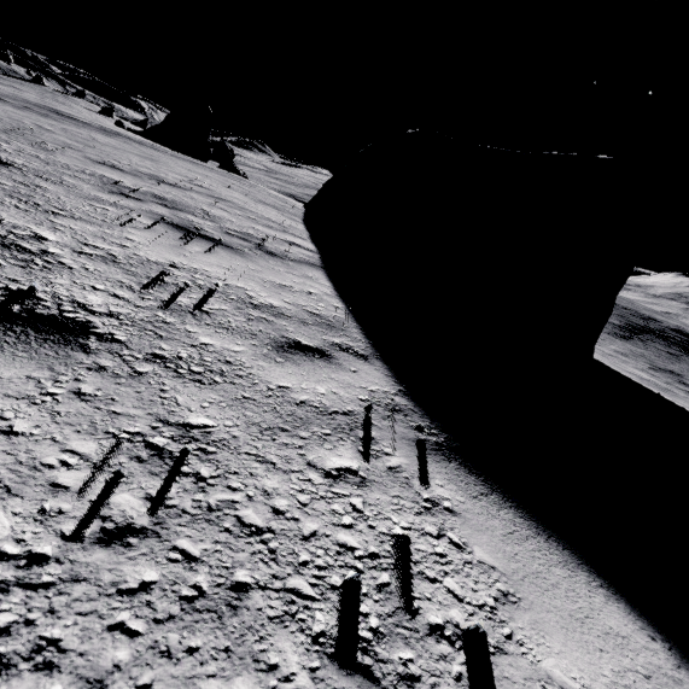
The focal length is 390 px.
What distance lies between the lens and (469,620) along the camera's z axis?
1053mm

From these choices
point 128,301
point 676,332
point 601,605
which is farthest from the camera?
point 676,332

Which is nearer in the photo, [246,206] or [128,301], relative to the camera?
[128,301]

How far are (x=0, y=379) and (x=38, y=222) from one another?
7.18 feet

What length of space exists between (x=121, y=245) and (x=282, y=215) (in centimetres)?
728

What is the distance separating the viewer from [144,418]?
54.7 inches

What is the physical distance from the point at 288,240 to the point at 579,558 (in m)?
5.77

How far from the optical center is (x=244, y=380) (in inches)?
73.4

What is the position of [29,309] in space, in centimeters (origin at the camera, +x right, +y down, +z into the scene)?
(-140, -15, 178)

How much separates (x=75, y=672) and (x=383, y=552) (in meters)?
0.77

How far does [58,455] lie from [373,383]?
63.0 inches

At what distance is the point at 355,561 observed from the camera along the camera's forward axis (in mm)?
1112

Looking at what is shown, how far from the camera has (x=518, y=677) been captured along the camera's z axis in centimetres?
94

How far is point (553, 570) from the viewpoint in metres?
1.37

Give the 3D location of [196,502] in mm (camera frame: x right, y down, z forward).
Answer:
(-424, 456, 1122)

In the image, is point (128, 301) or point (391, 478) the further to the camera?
point (128, 301)

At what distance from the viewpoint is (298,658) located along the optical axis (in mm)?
826

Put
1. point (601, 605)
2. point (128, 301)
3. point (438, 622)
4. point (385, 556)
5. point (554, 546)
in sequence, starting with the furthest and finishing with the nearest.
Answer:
point (128, 301) → point (554, 546) → point (601, 605) → point (385, 556) → point (438, 622)

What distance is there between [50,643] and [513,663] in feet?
3.45

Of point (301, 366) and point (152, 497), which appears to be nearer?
point (152, 497)

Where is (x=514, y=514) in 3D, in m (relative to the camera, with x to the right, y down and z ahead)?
(0.73, 0.73, 1.62)

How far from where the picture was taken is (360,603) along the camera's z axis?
3.26ft

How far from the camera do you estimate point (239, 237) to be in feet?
17.2
